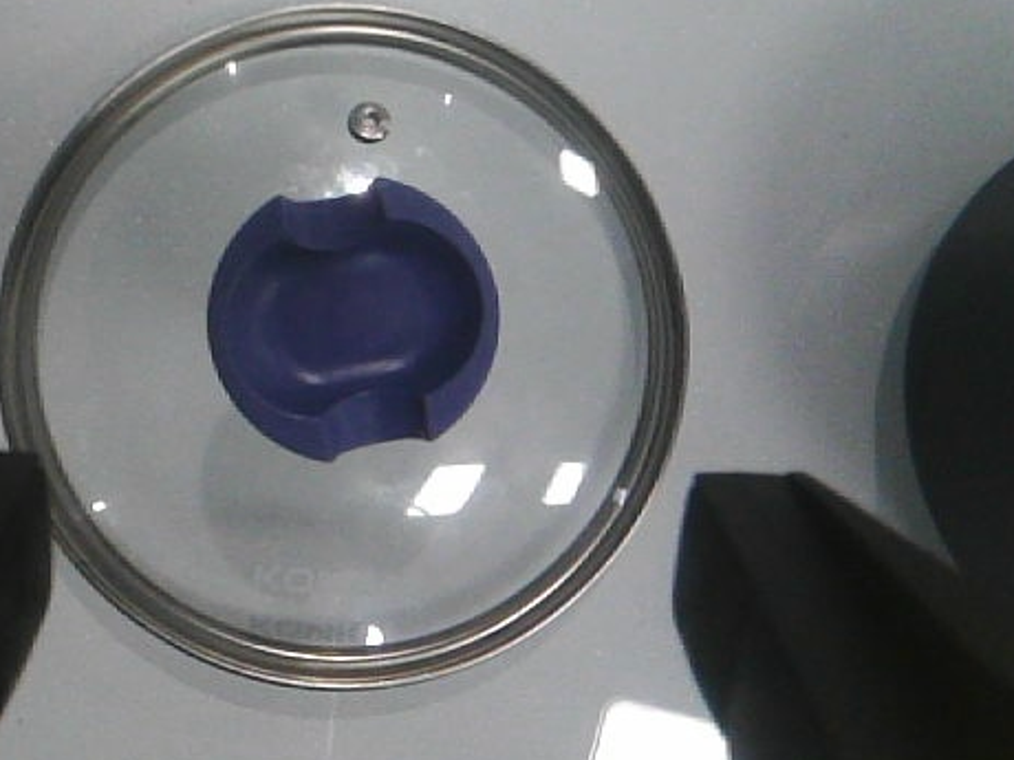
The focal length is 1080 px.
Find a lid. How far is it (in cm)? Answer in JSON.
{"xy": [340, 331], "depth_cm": 23.3}
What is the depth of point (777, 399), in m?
0.29
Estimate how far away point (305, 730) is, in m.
0.27
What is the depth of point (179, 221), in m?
0.28
